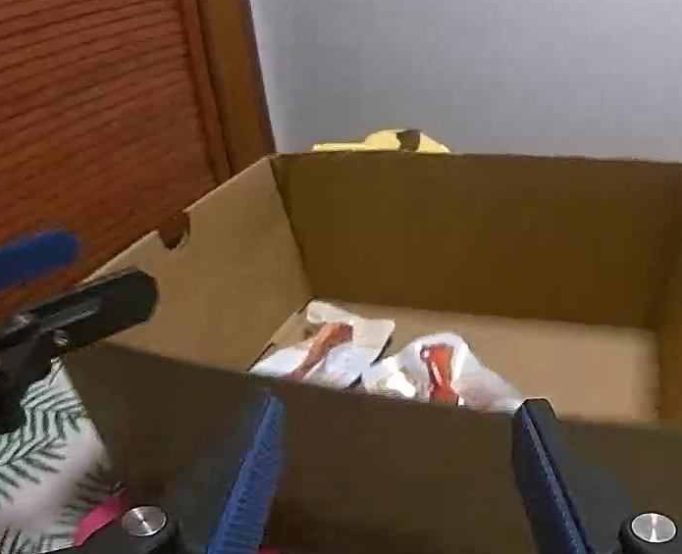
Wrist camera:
which nearer the point at x=510, y=428 vs the point at x=547, y=430 = point at x=547, y=430
measured depth of the point at x=491, y=358 (inches) = 15.5
larger camera distance the point at x=48, y=319 or the point at x=16, y=147 = point at x=16, y=147
farthest of the point at x=469, y=286 and the point at x=346, y=438 = point at x=469, y=286
3D dist the point at x=16, y=147 to the point at x=491, y=358 (inches) = 31.9
